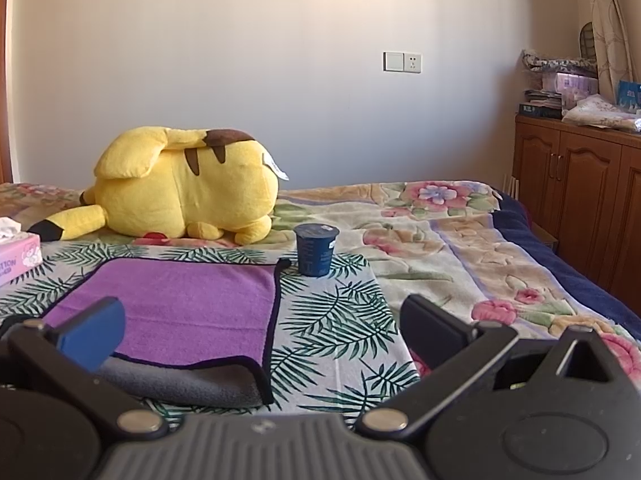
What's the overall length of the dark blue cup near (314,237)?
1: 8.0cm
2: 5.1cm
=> 1
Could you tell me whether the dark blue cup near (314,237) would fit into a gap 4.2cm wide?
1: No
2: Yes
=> 1
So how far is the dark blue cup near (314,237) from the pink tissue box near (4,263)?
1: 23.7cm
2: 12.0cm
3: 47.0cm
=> 3
